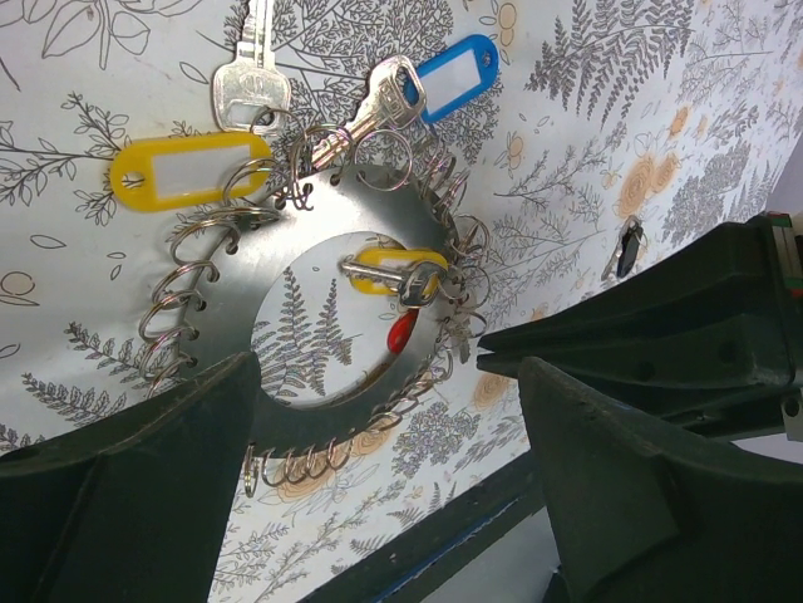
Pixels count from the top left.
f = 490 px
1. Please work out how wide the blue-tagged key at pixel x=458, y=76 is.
About 2.3 cm
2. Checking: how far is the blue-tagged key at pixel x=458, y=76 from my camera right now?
About 19.9 cm
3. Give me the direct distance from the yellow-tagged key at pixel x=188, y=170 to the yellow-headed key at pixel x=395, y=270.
About 10.0 cm
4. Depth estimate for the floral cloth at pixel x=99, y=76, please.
About 12.6 cm
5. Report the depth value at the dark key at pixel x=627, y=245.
About 37.3 cm
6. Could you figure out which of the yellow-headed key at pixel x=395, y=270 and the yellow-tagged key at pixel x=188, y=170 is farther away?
The yellow-headed key
